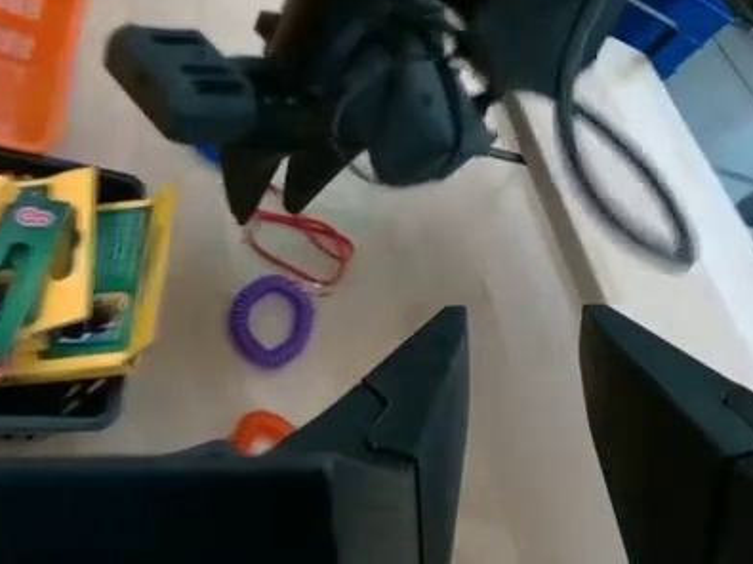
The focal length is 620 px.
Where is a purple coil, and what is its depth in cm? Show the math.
Position in the image: (271, 357)
Edges: (235, 303), (307, 339)
Apparent size = √((307 - 235)² + (339 - 303)²) = 80 px
True size ≈ 4.2 cm
Depth = focal length × true size / apparent size = 620 × 4.2 / 80 = 32.5 cm
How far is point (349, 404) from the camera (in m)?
0.068
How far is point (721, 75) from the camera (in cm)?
431.0
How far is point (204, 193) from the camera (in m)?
0.353
